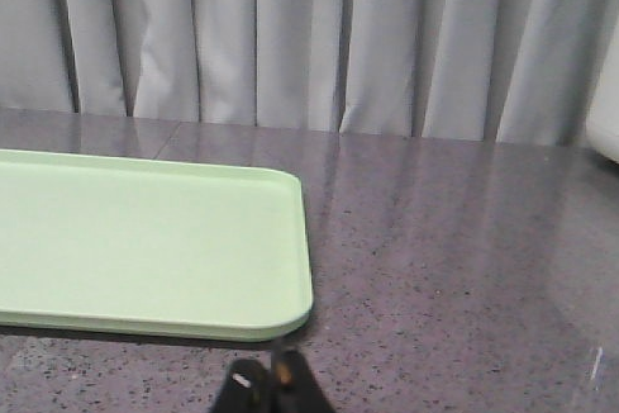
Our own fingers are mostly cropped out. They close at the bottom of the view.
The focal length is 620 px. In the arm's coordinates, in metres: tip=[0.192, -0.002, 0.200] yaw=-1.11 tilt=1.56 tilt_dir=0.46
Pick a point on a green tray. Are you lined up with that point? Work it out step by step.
Green tray: at (84, 236)
Going straight down, the gripper lands: below the image
Gap right in the image ~ -0.117 m
Gap up in the image ~ 0.281 m
Image right, in the arm's axes = (cos(yaw), sin(yaw)) = (cos(-1.11), sin(-1.11)) = (0.445, -0.896)
Image up, in the arm's axes = (-sin(yaw), cos(yaw)) = (0.896, 0.445)
Move = gap right * image right + gap up * image up = -0.117 * (0.445, -0.896) + 0.281 * (0.896, 0.445) = (0.200, 0.230) m
Target = tip + move = (0.192, -0.002) + (0.200, 0.230) = (0.392, 0.228) m
Length of the move = sqrt(0.200**2 + 0.230**2) = 0.305 m
Lined up (within 0.02 m)? 0.305 >= 0.02, so no
